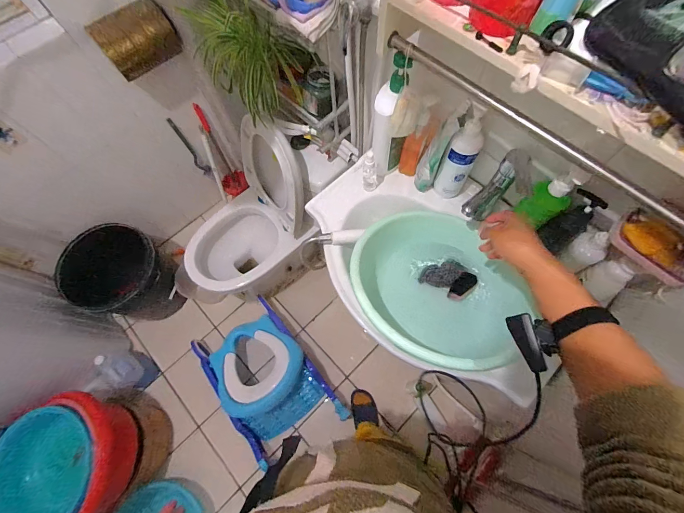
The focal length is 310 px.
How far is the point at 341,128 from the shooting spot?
3.219 feet

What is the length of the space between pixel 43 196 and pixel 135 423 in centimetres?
92.8

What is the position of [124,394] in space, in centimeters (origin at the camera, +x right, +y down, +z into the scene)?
(-96.8, 61.6, 136.5)

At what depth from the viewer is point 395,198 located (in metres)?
0.74

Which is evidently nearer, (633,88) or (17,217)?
(633,88)

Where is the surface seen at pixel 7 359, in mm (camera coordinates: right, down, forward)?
(-1228, 377, 1127)

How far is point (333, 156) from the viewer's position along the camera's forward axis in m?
1.03

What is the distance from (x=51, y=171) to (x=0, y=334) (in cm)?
61.9

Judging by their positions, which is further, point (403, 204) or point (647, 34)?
point (403, 204)

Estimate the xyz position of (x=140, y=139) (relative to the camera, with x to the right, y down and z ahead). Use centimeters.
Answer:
(-84.6, -49.0, 128.9)

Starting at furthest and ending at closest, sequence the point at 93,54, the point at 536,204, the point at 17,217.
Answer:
1. the point at 17,217
2. the point at 93,54
3. the point at 536,204

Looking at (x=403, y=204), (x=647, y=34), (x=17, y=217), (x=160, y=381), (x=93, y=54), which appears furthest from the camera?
(x=160, y=381)

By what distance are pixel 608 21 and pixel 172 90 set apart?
4.522ft

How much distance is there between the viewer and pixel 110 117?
117.5cm

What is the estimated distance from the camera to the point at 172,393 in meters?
1.46

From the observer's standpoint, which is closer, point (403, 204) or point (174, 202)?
point (403, 204)

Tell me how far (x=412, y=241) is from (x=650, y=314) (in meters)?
0.44

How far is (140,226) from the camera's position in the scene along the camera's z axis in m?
1.52

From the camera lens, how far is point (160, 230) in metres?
1.60

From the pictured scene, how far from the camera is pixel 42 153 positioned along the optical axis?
1084 mm

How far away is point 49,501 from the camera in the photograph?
969 millimetres

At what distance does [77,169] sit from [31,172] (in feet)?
0.46

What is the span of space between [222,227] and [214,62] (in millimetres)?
648
